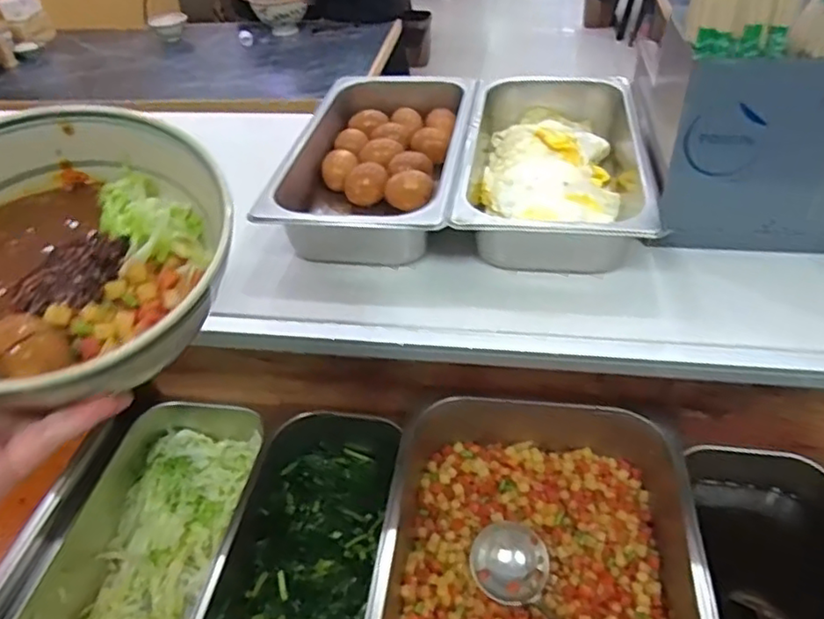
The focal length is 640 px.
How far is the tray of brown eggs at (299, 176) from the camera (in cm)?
67.2
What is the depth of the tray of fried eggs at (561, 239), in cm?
65.2
